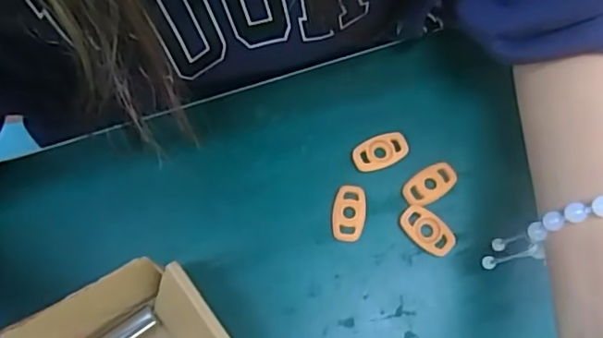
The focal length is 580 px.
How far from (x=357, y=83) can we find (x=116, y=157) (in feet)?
0.505

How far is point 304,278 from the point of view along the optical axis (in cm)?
33.0

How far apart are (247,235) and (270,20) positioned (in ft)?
0.407

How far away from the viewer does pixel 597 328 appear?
19.9cm

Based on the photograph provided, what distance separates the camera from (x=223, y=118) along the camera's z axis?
1.141 feet

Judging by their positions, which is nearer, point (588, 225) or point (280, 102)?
point (588, 225)

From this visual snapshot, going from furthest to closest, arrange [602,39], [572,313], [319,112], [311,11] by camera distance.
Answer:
[319,112] → [311,11] → [602,39] → [572,313]

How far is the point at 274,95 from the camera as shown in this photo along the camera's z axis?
35.7 cm

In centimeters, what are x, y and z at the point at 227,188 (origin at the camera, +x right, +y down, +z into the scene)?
(-4.4, 1.2, 34.1)

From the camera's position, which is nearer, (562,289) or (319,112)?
(562,289)

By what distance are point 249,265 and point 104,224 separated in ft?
0.289

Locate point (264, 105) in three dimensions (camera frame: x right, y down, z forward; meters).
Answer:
(-0.023, -0.039, 0.355)

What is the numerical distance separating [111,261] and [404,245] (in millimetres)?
167

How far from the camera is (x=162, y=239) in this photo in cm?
33.5

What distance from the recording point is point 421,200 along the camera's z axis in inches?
13.06

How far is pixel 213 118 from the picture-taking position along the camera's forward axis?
347 millimetres

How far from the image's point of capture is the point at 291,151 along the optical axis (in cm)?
35.0

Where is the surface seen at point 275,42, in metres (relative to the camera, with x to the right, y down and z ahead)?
(-0.016, -0.076, 0.347)

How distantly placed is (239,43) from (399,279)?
0.166 metres

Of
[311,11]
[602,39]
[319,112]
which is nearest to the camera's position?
[602,39]

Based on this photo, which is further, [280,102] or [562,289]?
[280,102]

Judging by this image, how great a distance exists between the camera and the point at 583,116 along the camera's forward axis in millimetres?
274

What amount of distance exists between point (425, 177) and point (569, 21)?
0.375 feet
